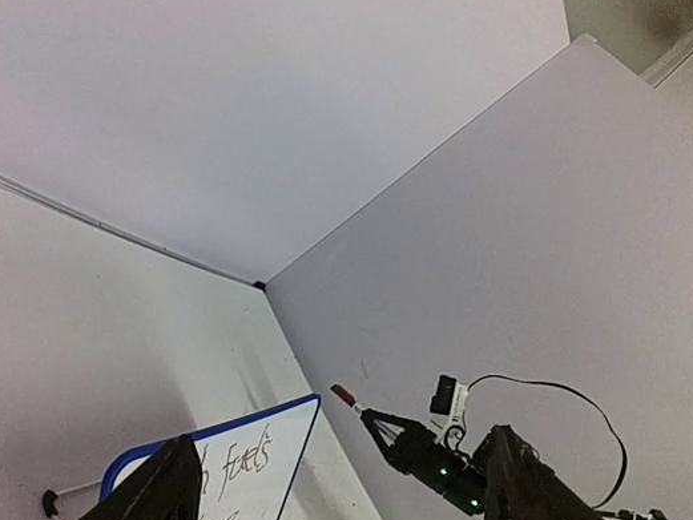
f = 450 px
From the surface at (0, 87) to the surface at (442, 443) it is 734 millimeters.
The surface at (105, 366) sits 486 millimeters from the camera.
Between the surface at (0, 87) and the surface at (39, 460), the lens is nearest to the surface at (39, 460).
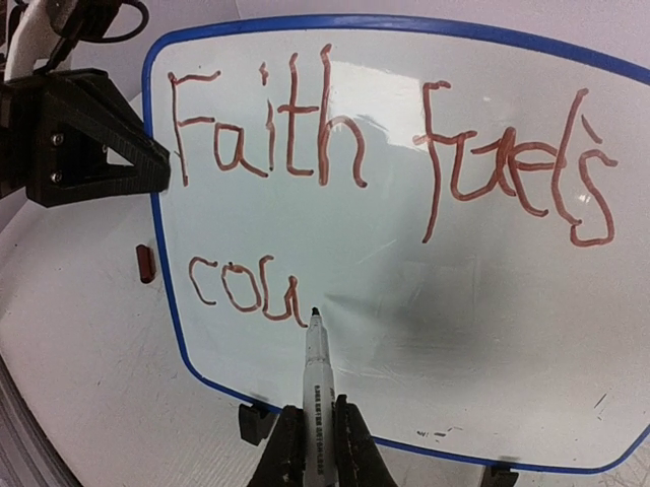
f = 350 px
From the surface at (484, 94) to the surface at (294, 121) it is 69 millimeters.
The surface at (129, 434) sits 222 millimeters from the camera.
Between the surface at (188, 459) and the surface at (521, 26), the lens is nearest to the surface at (188, 459).
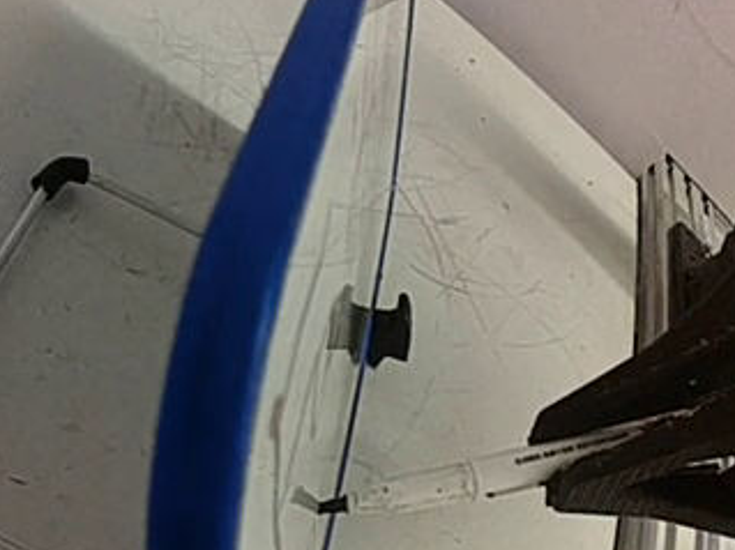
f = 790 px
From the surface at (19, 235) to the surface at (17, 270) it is 16 millimeters.
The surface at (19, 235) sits 274 millimeters from the camera.
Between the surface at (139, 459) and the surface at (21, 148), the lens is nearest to the surface at (139, 459).
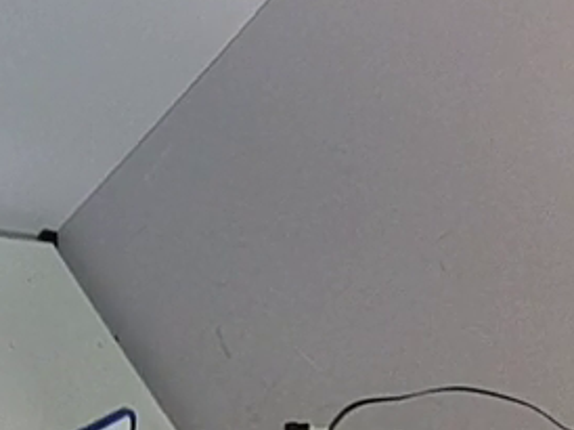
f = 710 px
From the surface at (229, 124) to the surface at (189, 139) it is 64 millimeters.
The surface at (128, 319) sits 983 millimeters from the camera.
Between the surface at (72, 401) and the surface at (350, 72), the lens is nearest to the surface at (72, 401).
